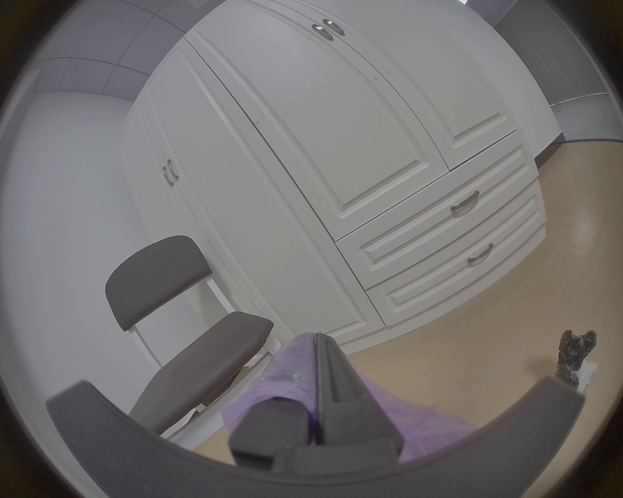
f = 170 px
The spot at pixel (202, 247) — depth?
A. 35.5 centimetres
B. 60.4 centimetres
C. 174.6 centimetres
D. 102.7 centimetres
B.
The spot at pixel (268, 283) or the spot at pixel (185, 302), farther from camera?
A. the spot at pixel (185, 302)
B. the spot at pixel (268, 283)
A.
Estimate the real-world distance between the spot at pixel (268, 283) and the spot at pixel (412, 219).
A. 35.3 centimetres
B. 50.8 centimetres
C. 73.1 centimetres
B.
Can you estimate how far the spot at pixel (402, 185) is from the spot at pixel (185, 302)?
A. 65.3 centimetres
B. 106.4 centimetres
B.
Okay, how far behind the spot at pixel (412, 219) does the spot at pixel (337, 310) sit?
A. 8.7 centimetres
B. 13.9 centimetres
B.
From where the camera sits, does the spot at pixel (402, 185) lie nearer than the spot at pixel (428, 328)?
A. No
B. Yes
B.
